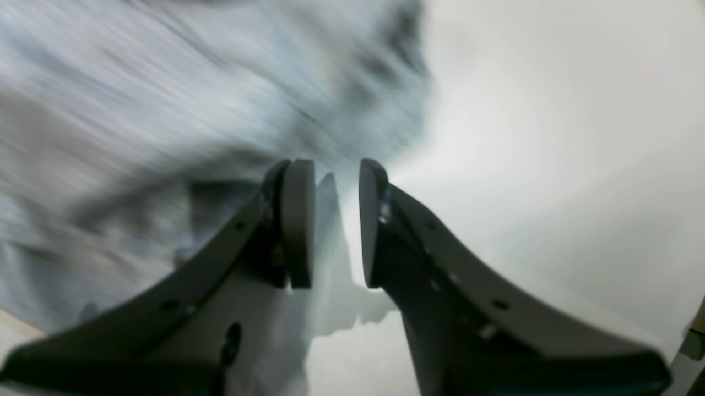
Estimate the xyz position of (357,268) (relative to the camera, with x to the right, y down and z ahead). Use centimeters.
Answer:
(0.2, 4.1, 17.8)

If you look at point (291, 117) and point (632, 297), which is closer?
point (291, 117)

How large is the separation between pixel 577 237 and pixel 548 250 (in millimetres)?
23

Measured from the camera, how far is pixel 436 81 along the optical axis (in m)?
0.157

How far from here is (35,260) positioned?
14.2cm

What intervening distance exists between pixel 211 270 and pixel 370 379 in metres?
0.181

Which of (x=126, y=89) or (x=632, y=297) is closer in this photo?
(x=126, y=89)

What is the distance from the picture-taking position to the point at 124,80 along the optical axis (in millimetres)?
130

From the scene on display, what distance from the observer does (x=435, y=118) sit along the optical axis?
0.162 m

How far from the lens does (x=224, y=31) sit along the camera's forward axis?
0.133m

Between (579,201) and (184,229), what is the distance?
23.8 centimetres

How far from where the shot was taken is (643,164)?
0.198 m

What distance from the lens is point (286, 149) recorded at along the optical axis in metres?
0.152

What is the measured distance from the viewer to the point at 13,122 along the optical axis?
125 millimetres

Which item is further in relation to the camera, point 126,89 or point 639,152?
point 639,152

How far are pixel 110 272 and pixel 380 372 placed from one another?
171mm

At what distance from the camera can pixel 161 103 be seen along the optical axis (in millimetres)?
135

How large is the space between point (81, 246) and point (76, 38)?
94 millimetres

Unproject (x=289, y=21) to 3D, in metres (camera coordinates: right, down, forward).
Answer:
(-0.029, -0.080, 0.137)

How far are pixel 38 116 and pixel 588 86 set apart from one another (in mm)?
278

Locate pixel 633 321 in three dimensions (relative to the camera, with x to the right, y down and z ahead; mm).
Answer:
(225, 99, 240)
